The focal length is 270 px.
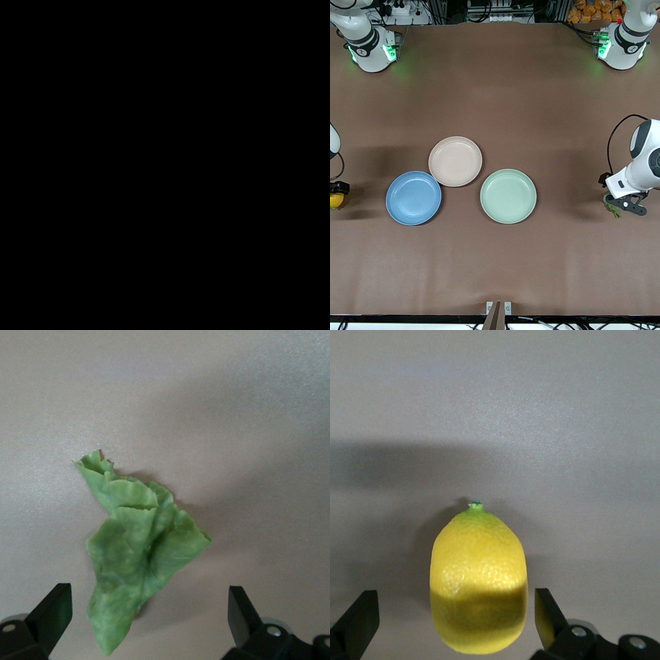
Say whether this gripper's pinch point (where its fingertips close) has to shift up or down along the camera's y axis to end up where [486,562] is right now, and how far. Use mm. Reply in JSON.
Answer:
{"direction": "up", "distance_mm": 26}

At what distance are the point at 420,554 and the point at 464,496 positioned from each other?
0.053 m

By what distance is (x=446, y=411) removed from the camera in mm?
171

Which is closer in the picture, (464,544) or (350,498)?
(464,544)

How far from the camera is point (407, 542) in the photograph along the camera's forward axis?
0.183 metres

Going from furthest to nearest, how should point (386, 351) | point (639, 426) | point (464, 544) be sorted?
point (639, 426) → point (386, 351) → point (464, 544)

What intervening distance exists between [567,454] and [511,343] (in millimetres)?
80

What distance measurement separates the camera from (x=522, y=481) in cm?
18.5

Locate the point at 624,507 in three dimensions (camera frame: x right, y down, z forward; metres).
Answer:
(0.092, 0.009, 0.196)

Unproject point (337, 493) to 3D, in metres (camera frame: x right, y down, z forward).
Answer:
(-0.107, -0.001, 0.171)

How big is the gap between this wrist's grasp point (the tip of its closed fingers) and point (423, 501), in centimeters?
6.4

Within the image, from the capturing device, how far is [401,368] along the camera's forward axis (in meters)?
0.164

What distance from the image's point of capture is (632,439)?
18.9 centimetres

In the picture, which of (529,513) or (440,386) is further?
(529,513)

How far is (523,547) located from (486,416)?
95mm

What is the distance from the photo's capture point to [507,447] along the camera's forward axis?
0.591ft

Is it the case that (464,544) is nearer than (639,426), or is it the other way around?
(464,544)

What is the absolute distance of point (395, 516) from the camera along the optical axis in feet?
0.586

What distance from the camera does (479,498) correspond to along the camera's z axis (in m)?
0.184

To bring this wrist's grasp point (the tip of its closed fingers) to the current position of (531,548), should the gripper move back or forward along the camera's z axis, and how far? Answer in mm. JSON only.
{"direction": "forward", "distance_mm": 32}

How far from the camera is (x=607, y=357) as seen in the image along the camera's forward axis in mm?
178

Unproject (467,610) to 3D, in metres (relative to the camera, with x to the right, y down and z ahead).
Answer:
(-0.014, 0.058, 0.131)

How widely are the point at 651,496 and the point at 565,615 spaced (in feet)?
0.353

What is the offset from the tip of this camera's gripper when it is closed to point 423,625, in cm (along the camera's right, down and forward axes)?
(-3.0, 3.7, 3.2)

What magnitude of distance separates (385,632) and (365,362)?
189mm

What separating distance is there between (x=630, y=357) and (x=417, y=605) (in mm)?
225

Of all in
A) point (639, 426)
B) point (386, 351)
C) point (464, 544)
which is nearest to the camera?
point (464, 544)
